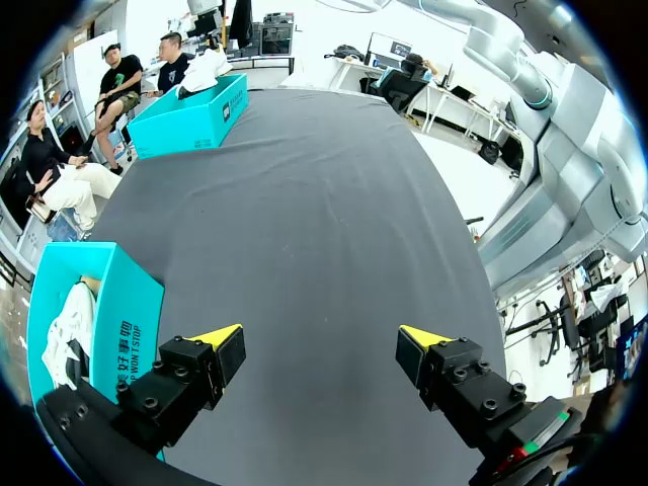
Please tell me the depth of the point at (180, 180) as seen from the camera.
Around 413 mm.
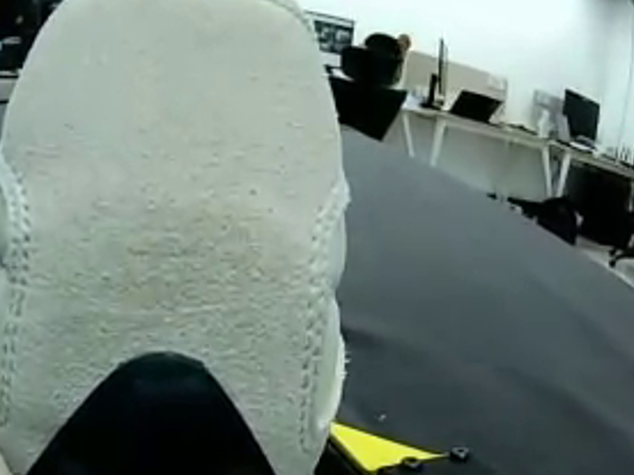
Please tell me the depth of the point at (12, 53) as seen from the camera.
Around 2122 mm.
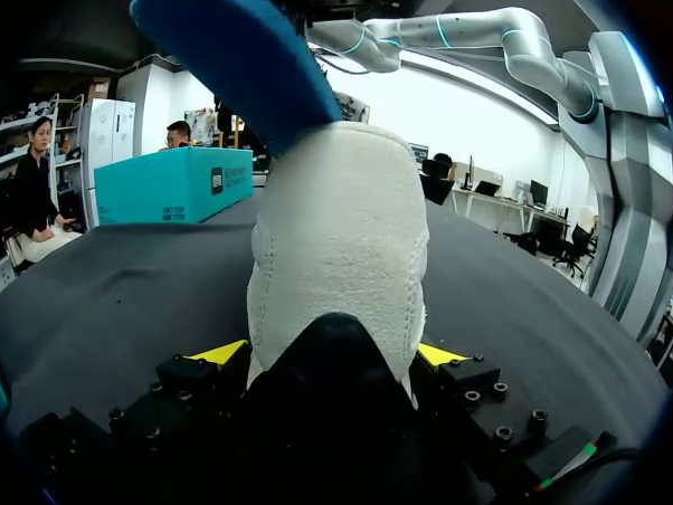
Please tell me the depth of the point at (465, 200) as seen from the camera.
Around 2948 mm.
